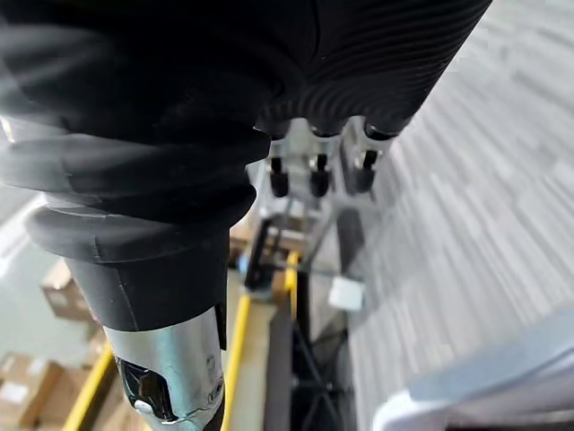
the spot at pixel (259, 90) distance to camera: 6.5 cm
the spot at pixel (173, 193) distance to camera: 6.5 cm
the spot at pixel (494, 318) distance to camera: 75.7 cm
the spot at pixel (430, 321) distance to camera: 97.9 cm
the spot at pixel (148, 390) distance to camera: 10.7 cm
the spot at pixel (366, 100) distance to camera: 9.0 cm
lens-to-spot at pixel (517, 171) distance: 77.9 cm
the spot at pixel (148, 390) distance from the spot at pixel (430, 321): 108.9 cm
